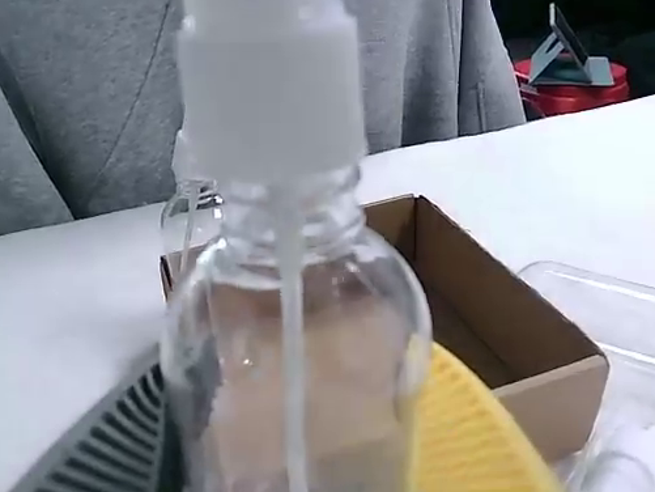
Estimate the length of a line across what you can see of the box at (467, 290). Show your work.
Physical size: about 15.1 cm
Edge pixels: (387, 202), (592, 426)
Size in pixels = sqrt((592 - 387)^2 + (426 - 202)^2) = 304 px
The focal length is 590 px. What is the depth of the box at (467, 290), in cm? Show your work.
Depth = focal length * physical size / size in pixels = 590 * 15.1 / 304 = 29.3 cm
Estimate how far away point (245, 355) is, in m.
0.089
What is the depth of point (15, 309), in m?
0.371
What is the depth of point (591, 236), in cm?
38.1
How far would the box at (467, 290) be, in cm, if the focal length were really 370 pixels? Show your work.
Depth = focal length * physical size / size in pixels = 370 * 15.1 / 304 = 18.4 cm
